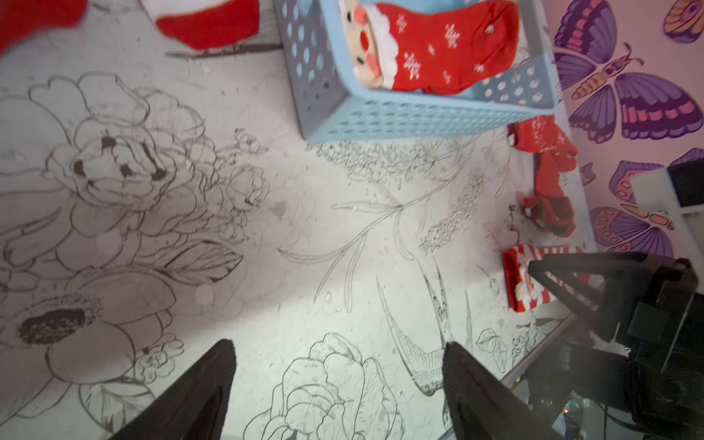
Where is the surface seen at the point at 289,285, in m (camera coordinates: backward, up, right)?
(-0.183, -0.049, -0.037)

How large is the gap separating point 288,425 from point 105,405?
0.105 m

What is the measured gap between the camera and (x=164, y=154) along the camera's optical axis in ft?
0.510

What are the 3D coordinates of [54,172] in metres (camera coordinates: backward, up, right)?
(-0.130, 0.021, -0.150)

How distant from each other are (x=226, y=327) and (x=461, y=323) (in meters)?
0.241

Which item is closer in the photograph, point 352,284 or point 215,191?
point 215,191

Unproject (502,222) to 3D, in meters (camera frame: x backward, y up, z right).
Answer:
(-0.342, -0.009, 0.226)

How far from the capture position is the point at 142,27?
6.23 inches

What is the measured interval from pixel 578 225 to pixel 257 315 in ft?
1.987

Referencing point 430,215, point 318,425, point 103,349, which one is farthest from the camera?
point 430,215

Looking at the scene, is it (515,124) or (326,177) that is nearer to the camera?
(326,177)

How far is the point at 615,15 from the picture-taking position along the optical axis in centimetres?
47.4

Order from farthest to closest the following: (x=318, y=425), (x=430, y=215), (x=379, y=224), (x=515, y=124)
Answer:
(x=515, y=124)
(x=430, y=215)
(x=379, y=224)
(x=318, y=425)

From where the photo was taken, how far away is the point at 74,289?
0.419 ft

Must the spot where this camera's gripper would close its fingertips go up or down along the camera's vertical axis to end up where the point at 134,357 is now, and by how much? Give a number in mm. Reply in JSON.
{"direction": "down", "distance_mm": 23}

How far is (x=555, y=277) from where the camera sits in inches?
10.42

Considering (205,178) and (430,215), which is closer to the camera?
(205,178)

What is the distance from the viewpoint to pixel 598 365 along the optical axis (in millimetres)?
322

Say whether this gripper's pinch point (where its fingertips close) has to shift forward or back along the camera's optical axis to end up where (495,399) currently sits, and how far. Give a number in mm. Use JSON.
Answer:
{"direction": "back", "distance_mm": 30}

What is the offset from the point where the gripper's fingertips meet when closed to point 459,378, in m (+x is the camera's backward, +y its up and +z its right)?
(0.013, 0.000, 0.040)

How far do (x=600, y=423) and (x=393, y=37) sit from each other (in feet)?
2.031

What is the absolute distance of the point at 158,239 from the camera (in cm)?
14.8

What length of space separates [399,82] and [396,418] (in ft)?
0.956

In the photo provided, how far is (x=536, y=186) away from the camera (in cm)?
40.7

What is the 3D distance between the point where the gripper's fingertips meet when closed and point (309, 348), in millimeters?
102

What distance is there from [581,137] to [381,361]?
648 mm

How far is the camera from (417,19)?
0.262 meters
